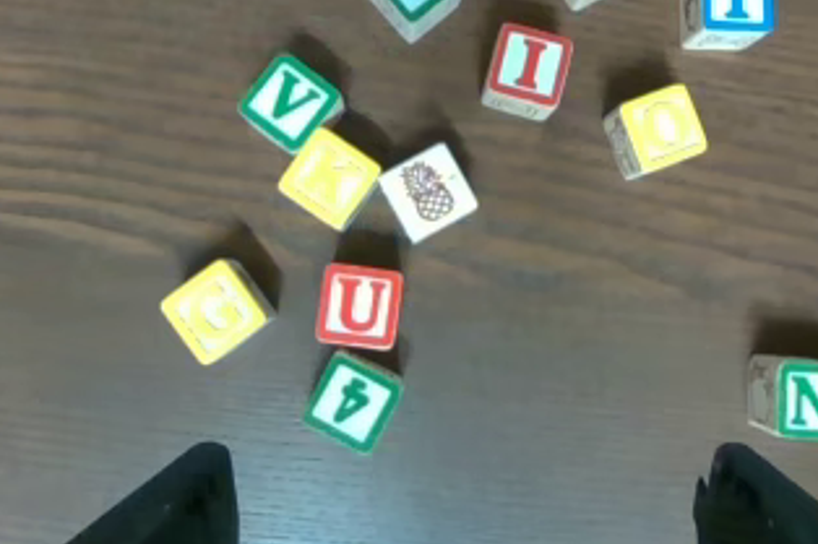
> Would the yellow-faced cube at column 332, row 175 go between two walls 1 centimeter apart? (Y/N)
N
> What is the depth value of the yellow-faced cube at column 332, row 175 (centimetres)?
Looks like 33.2 centimeters.
